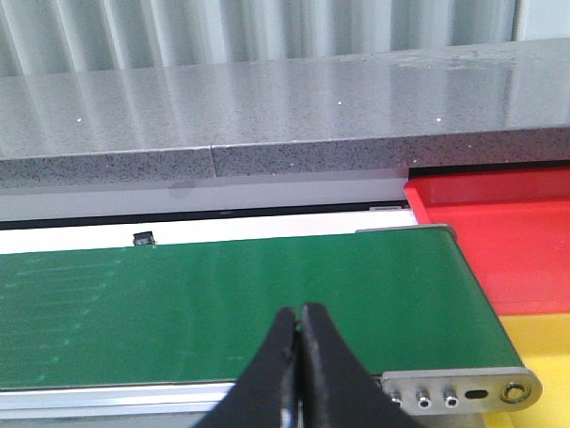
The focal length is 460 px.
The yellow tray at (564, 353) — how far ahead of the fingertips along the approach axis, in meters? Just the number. 0.178
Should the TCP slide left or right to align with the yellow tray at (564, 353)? right
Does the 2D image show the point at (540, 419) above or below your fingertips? below
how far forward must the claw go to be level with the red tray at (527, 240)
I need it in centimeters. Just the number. 33.6
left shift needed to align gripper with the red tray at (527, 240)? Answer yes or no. no
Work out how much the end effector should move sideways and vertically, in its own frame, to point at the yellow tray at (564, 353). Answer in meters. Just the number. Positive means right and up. [0.184, -0.136]
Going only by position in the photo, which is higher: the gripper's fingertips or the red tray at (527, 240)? the red tray at (527, 240)
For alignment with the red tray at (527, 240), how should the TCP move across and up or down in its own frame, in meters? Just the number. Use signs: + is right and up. [0.226, -0.118]
